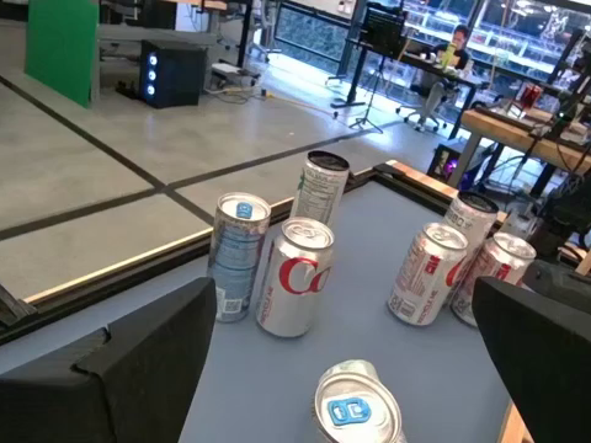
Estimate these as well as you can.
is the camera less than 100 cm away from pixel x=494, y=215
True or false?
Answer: true
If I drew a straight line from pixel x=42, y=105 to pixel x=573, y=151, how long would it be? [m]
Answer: about 3.130 m
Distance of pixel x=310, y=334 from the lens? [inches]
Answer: about 18.2 in
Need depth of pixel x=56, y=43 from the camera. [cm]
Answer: about 270.7 cm
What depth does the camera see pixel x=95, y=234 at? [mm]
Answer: about 1742 mm
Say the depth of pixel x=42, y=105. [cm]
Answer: about 279.4 cm
